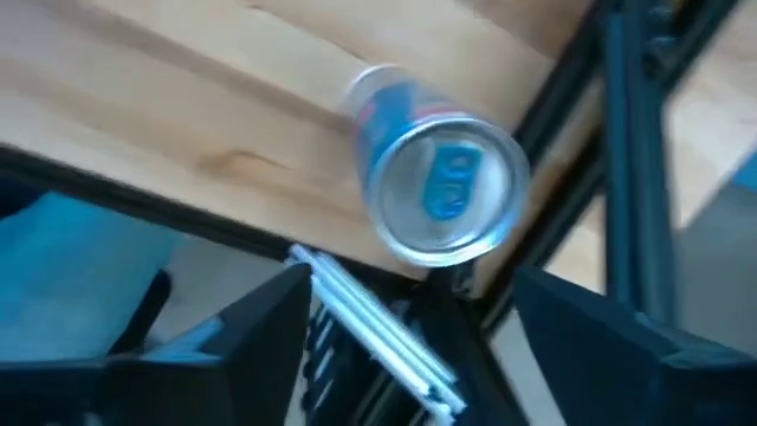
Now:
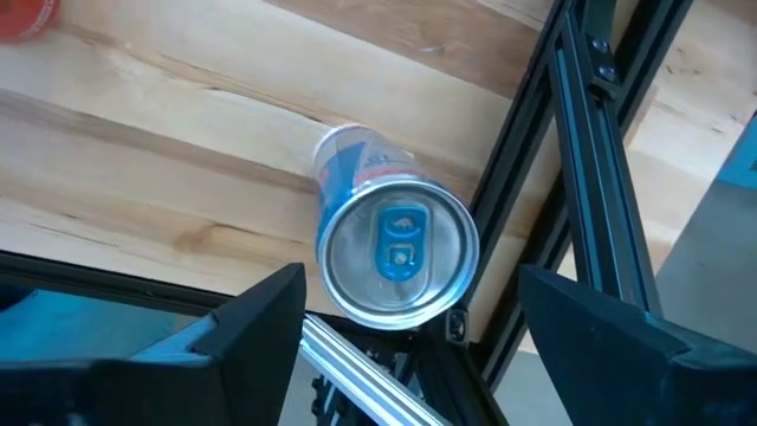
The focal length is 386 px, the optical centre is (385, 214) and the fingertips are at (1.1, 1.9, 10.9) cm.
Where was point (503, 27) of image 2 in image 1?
out of view
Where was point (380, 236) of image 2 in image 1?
[433, 173]
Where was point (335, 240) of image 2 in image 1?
[389, 172]
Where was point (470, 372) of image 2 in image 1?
[471, 322]
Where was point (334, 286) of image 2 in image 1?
[382, 219]
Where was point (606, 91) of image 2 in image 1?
[659, 60]
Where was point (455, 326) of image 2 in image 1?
[462, 280]
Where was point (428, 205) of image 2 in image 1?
[484, 147]
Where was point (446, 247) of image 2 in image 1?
[493, 192]
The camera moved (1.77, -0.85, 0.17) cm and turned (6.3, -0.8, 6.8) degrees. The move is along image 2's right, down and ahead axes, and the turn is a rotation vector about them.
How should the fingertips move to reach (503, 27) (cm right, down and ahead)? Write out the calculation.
Match in image 1: out of view, so can't triangulate
Depth ≈ 23.6 cm
Right of the camera = (x - centre x) · depth / focal length = (503 - 385) · 23.6 / 386 = 7.2 cm
Down from the camera = (y - centre y) · depth / focal length = (27 - 214) · 23.6 / 386 = -11.4 cm
From the fingertips = (right, down, depth) - fingertips = (7.2, -11.4, 23.6) - (1.1, 1.9, 10.9) = (6.1, -13.3, 12.7) cm
Is that point where the fingertips would close? no
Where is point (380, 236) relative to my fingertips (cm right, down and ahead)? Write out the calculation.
Match in image 1: (433, 173)
Lens distortion: small
Corrected for the turn = (433, 173) rotated by (-6.3, 0.8, -6.8) degrees = (435, 210)
Disparity in x = 435 - 380 = 55 px
Pixels from centre = 435 - 385 = 50 px
Depth = (focal length · move right - pixels from centre · move ahead) / disparity = (386 · 1.77 - 50 · 0.17) / 55 = (683.22 - 8.5) / 55 = 674.72 / 55 = 12.3 cm
Right of the camera = (x - centre x) · depth / focal length = (380 - 385) · 12.3 / 386 = -0.2 cm
Down from the camera = (y - centre y) · depth / focal length = (236 - 214) · 12.3 / 386 = 0.7 cm
From the fingertips = (right, down, depth) - fingertips = (-0.2, 0.7, 12.3) - (1.1, 1.9, 10.9) = (-1.3, -1.2, 1.4) cm
Is that point where the fingertips would close? no
